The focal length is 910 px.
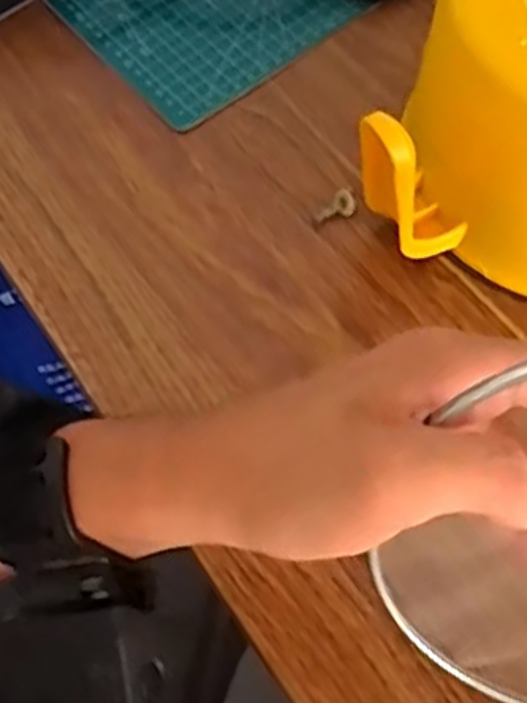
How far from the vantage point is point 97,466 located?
28.4 cm

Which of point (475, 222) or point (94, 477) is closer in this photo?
point (94, 477)

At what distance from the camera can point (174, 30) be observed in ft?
1.674

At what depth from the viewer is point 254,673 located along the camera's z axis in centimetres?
110.6

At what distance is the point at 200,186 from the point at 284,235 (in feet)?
0.173

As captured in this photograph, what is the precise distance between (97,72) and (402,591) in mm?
316

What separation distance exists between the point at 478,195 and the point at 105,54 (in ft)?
0.757

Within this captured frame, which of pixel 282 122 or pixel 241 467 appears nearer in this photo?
pixel 241 467

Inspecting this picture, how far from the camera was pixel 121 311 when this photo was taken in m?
0.437

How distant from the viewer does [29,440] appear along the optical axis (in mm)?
295

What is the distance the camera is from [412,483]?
0.242 m

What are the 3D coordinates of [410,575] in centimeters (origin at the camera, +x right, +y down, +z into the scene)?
(5.7, 8.5, 38.0)

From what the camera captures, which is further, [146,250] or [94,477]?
[146,250]

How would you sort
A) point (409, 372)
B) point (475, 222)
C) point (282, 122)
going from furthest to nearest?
point (282, 122) → point (475, 222) → point (409, 372)

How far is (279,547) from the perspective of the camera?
10.43 inches

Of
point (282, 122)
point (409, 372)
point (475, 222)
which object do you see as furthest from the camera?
point (282, 122)

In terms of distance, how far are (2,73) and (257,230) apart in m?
0.179

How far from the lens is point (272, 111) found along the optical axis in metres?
0.484

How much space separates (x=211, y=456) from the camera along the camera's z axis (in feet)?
0.889

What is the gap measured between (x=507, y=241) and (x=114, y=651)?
24.7 cm

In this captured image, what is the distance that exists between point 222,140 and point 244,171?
2.4 cm

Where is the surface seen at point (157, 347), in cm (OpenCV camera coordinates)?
(-5.0, -0.3, 42.9)

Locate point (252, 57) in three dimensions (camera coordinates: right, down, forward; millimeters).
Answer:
(-6, -166, 495)
